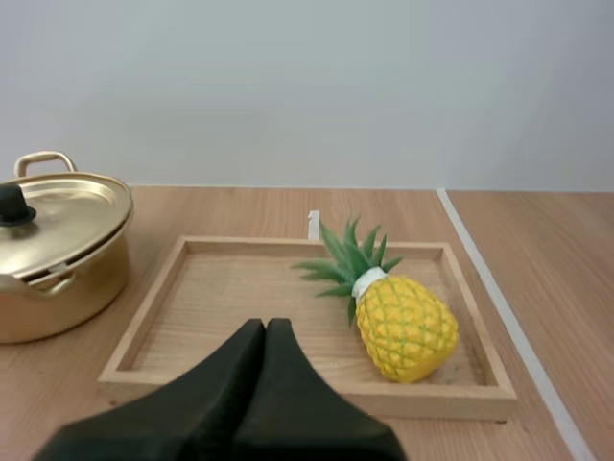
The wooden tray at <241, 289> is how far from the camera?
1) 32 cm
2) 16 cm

1

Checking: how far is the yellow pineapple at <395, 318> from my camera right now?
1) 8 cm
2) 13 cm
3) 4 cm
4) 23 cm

4

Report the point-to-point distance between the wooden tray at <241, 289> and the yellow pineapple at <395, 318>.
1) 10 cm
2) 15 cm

2

